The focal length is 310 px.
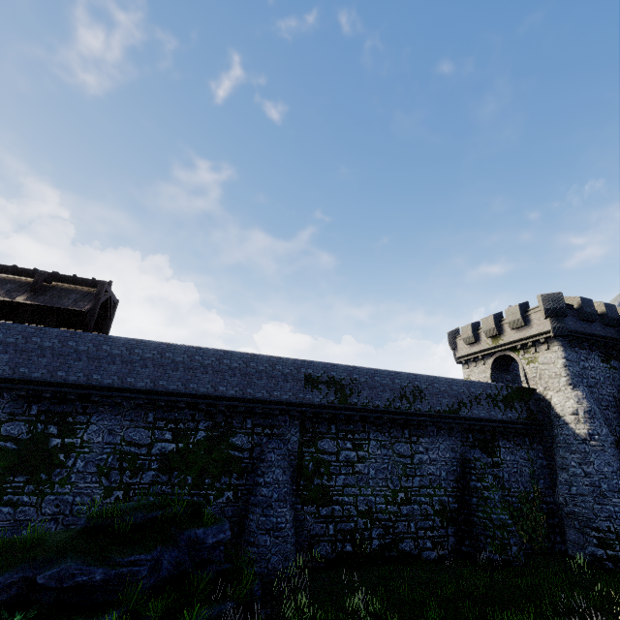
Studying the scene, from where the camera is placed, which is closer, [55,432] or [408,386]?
[55,432]

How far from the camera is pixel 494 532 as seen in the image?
57.2 ft

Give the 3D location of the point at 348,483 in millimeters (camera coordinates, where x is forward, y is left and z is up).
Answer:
(17594, -2172, -9869)

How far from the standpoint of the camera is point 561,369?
22219mm

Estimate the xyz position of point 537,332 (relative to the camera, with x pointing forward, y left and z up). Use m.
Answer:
(23.81, -17.45, -1.75)

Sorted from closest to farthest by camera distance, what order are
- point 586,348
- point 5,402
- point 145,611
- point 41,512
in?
point 145,611 < point 41,512 < point 5,402 < point 586,348

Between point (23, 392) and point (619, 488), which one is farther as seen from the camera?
point (619, 488)

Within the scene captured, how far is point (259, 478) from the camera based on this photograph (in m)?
15.8

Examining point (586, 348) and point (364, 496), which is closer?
point (364, 496)

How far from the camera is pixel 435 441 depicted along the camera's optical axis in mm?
20156

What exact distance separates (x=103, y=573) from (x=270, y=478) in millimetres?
7852

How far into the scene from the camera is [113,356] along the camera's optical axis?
1583cm

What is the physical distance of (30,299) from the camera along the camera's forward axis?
624 inches

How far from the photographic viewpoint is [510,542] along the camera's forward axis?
675 inches

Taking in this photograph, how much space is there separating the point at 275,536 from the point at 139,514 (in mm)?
6182

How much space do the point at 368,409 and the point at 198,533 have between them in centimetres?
1102

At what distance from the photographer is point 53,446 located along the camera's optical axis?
561 inches

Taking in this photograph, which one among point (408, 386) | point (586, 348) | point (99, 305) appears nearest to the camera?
point (99, 305)

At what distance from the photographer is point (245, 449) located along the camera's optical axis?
54.5ft

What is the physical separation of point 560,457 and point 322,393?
669 inches

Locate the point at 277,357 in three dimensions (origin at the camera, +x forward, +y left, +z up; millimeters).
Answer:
(18391, 1925, -2845)

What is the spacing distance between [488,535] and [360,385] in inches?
423

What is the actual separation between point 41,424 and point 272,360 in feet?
36.8
